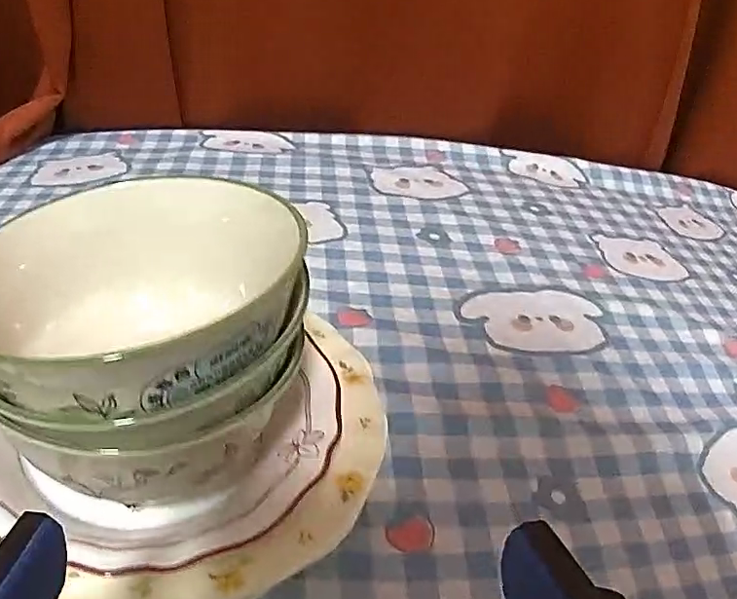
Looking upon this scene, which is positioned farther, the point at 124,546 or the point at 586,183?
the point at 586,183

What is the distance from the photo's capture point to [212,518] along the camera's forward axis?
0.630 ft

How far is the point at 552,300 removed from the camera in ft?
1.441

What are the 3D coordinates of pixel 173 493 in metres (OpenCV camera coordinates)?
(-0.062, 0.062, 0.178)

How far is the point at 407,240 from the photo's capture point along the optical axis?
48.2cm

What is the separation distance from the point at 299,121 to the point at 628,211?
0.376 m

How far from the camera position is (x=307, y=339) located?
28.5 cm

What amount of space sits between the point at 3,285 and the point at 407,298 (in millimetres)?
274

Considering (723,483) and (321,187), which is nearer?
(723,483)

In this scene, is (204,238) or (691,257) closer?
(204,238)

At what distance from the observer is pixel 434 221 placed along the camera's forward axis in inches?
20.28

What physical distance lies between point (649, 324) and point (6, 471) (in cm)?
43.7

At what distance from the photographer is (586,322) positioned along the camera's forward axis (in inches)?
16.62

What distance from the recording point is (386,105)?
649 millimetres

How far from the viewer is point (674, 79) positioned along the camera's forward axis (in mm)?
625

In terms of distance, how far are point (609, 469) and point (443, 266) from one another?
0.676ft

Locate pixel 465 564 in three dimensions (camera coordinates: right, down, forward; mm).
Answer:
(47, 117, 250)

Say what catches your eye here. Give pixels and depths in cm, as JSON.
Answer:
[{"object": "checked tablecloth", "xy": [567, 375], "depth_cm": 36.8}]
